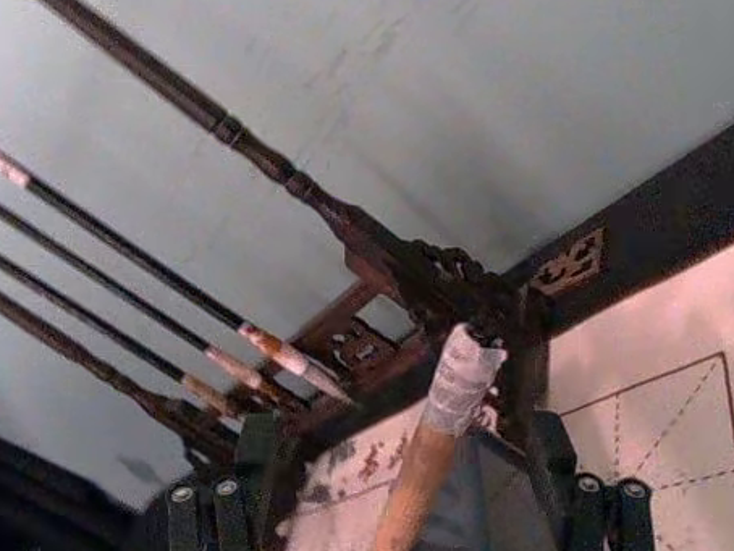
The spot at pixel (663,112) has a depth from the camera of thirty-four centimetres.
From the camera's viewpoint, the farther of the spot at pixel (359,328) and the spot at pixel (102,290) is the spot at pixel (102,290).
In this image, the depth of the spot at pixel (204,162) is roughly forty-six centimetres.
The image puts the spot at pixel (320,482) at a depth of forty-nine centimetres.
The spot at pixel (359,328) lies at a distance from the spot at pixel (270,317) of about twenty-three centimetres.
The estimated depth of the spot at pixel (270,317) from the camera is fifty-eight centimetres.
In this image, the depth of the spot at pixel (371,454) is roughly forty-five centimetres.
